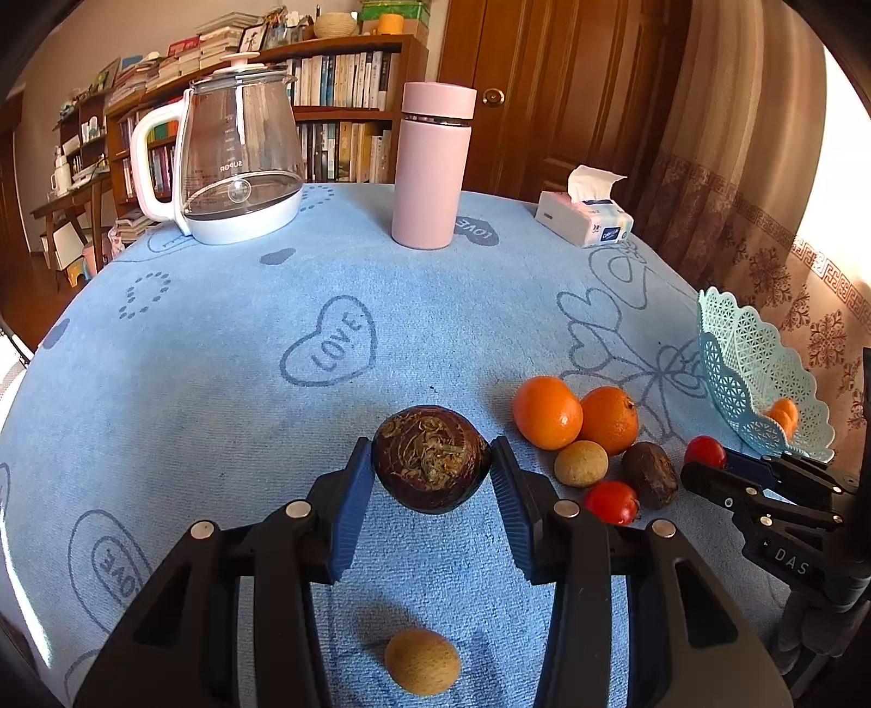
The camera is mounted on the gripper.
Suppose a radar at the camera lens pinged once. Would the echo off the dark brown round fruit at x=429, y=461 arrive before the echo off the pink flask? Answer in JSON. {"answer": "yes"}
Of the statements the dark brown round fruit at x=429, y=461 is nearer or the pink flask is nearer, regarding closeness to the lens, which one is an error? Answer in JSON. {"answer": "the pink flask is nearer"}
